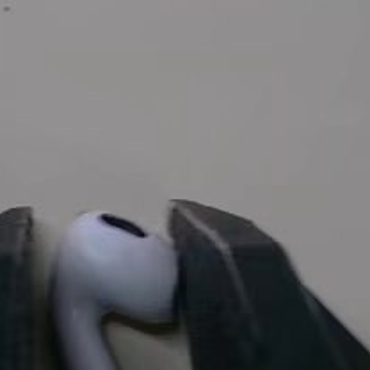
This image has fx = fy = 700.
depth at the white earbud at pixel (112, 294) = 9 centimeters.
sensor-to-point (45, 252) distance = 10 centimeters.
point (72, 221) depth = 10 centimeters.
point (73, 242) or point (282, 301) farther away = Point (73, 242).
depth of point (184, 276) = 9 centimeters.
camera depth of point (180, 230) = 9 centimeters.
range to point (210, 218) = 9 centimeters.
